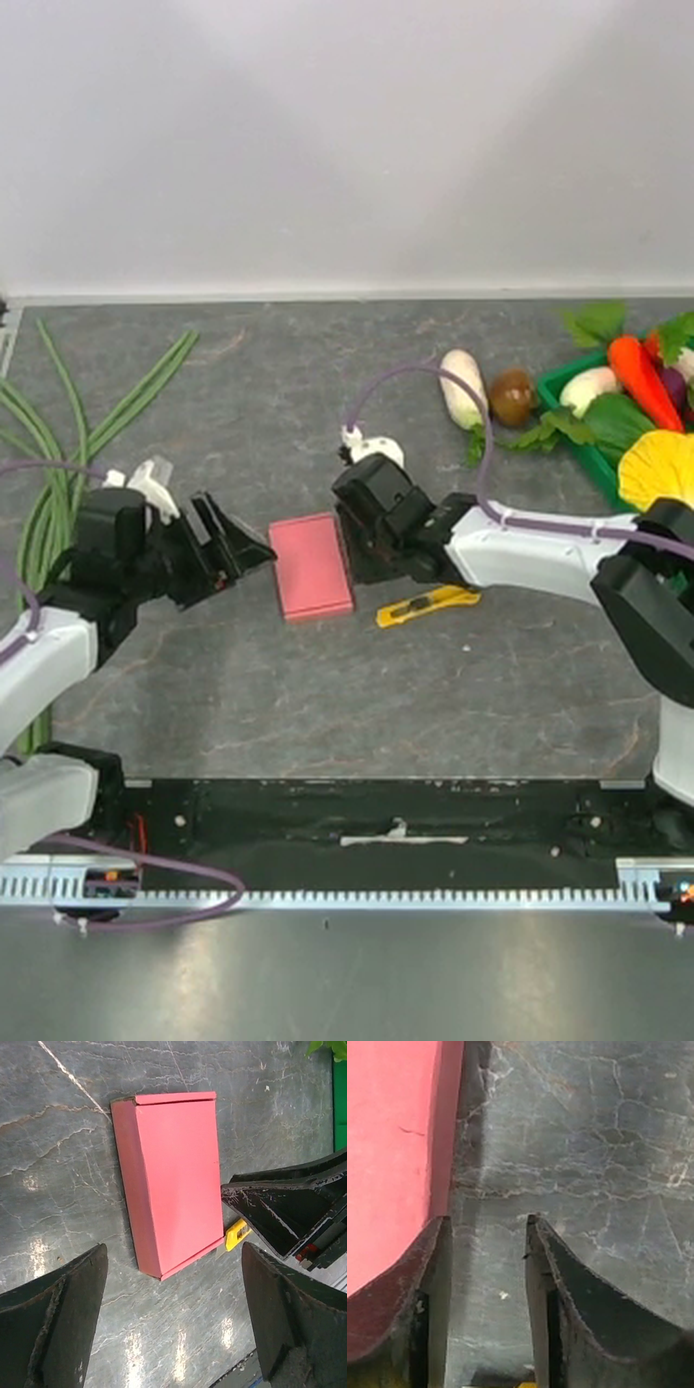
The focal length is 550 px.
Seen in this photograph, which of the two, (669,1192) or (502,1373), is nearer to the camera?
(669,1192)

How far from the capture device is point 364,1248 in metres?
0.15

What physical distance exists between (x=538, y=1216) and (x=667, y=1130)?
4.3 cm

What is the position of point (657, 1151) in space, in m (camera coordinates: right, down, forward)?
(0.038, -0.018, 0.154)

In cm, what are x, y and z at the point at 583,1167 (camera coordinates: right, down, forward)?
(1.8, -1.4, 15.9)

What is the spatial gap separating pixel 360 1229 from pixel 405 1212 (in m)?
0.01

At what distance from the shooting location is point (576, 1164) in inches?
6.25

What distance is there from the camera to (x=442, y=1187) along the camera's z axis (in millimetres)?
157

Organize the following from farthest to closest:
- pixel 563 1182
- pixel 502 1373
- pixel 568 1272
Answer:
pixel 502 1373
pixel 563 1182
pixel 568 1272

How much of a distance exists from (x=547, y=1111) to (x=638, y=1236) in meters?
0.04

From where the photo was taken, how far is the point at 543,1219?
0.544 ft

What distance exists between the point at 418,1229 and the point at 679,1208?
0.07m

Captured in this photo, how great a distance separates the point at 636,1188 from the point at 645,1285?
0.03 metres

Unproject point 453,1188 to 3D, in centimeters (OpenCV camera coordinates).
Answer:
(-2.0, -0.8, 16.7)

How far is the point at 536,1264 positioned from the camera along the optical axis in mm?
147

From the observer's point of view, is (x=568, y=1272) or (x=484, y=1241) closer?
(x=568, y=1272)

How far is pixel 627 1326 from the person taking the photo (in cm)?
8.6

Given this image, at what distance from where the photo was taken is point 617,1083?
0.490 ft

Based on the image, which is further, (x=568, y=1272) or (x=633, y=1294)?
(x=633, y=1294)

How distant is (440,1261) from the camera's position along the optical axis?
5.49 inches

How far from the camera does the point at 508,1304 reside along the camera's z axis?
0.18 m

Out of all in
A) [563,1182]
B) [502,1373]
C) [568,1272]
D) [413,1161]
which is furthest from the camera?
[502,1373]

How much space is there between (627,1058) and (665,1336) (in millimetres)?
89
